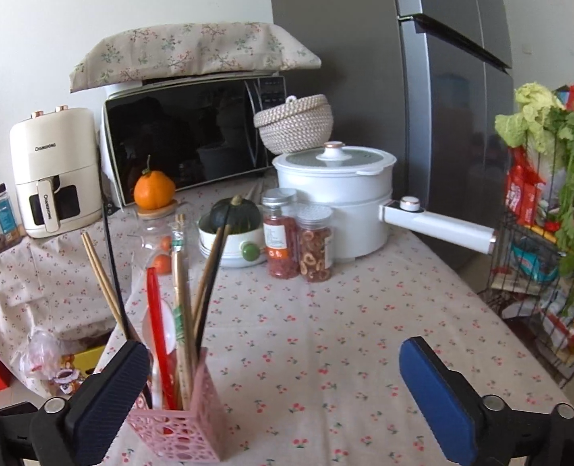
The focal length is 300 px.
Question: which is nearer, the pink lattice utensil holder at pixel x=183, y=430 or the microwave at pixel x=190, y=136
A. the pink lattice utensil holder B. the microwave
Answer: A

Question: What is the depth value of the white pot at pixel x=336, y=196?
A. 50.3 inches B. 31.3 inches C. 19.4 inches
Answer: C

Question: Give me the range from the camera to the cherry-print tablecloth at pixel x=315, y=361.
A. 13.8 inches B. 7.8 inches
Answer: A

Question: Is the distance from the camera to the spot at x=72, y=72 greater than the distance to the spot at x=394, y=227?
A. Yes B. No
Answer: B

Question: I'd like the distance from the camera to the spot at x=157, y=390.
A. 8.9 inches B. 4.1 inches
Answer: A

